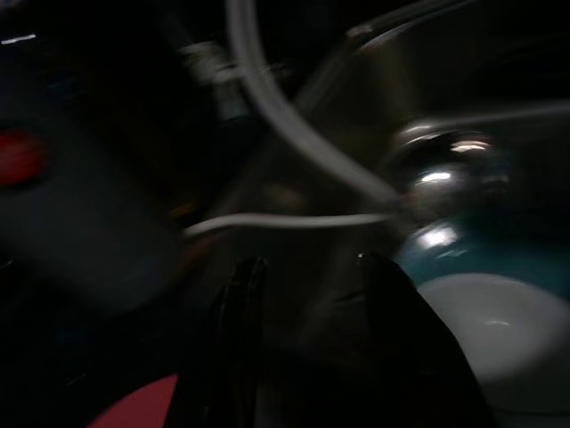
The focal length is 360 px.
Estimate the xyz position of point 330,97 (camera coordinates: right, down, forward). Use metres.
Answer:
(0.058, -0.156, 0.503)

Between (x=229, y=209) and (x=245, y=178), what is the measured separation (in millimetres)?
44

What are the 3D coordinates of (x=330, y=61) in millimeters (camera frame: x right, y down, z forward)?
(62, -220, 535)

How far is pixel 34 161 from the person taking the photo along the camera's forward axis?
25.8 cm

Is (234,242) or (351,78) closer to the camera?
(234,242)

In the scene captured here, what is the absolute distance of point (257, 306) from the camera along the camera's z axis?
8.8 centimetres

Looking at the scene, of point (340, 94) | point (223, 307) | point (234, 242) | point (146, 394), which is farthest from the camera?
point (340, 94)

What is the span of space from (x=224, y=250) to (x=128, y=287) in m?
0.098

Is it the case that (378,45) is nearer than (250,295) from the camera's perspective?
No

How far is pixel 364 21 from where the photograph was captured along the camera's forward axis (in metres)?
0.548

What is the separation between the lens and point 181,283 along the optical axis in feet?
1.135

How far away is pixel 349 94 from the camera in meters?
0.521

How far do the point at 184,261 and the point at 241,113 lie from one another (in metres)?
0.202

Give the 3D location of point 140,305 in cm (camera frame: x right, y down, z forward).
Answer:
(-13.6, 8.7, 33.1)

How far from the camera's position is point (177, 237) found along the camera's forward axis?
1.213 feet

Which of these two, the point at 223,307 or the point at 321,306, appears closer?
the point at 223,307

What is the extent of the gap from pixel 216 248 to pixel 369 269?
30.2 cm

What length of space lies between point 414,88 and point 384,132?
7.6 centimetres

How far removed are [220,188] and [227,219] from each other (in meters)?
0.050

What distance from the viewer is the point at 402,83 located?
537 millimetres

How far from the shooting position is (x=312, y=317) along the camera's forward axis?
16.66 inches

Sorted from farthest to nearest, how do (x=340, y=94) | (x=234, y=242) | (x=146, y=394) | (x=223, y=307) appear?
(x=340, y=94), (x=234, y=242), (x=146, y=394), (x=223, y=307)

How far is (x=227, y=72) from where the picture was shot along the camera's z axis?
432 millimetres
